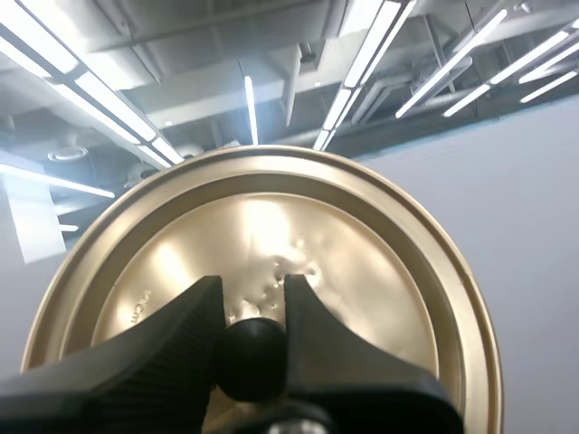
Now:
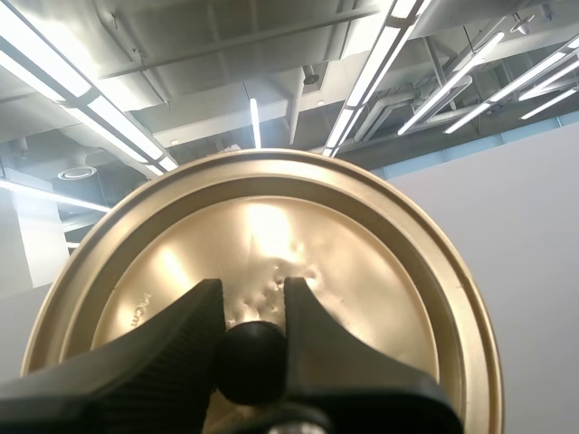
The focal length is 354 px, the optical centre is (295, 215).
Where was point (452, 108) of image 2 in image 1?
[451, 91]
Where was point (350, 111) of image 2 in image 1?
[348, 92]
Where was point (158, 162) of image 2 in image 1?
[151, 143]
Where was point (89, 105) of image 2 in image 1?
[76, 81]
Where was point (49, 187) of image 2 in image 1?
[40, 169]
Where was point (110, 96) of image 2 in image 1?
[99, 73]
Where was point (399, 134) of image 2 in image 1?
[397, 116]
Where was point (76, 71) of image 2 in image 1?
[62, 45]
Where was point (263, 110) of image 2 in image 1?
[259, 90]
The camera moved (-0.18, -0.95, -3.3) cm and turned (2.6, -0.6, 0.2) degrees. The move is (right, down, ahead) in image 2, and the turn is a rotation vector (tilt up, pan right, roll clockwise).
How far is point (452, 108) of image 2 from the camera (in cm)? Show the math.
In image 1: (451, 91)
Lens distortion: small
Corrected for the turn = (451, 91) rotated by (-2.6, 0.6, -0.2) degrees = (453, 108)
Parallax in x = 453 - 452 = 1 px, too small to triangulate
Estimated depth ≈ 504.9 cm
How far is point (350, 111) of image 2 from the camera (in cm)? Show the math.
In image 1: (348, 92)
Lens distortion: small
Corrected for the turn = (348, 92) rotated by (-2.6, 0.6, -0.2) degrees = (351, 109)
Parallax in y = 109 - 111 = -2 px, too small to triangulate
Estimated depth ≈ 345.2 cm
